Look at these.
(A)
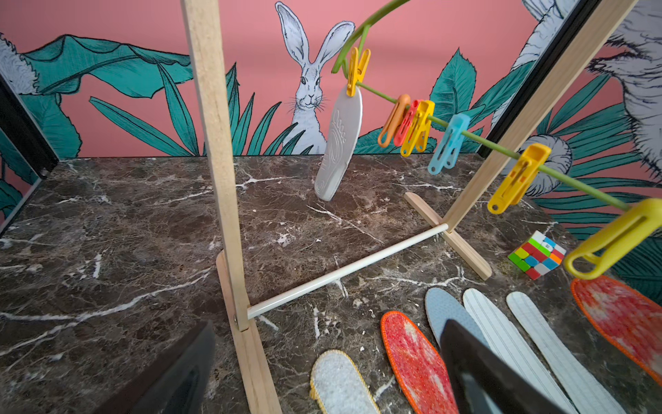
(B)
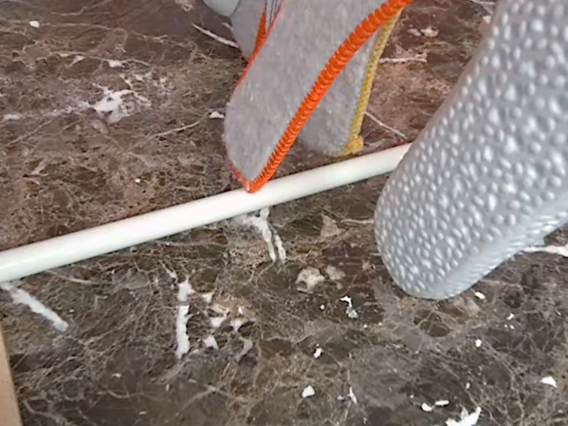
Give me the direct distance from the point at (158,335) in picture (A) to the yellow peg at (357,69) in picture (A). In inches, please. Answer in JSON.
{"result_in": 16.0}

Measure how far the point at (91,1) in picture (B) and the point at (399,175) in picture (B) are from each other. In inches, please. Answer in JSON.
{"result_in": 10.4}

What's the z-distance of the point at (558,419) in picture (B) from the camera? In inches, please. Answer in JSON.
{"result_in": 11.6}

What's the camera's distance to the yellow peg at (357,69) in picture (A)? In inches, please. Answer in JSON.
{"result_in": 12.2}

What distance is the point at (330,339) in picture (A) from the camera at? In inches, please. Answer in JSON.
{"result_in": 12.6}

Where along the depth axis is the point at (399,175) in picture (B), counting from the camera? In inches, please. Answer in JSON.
{"result_in": 11.1}

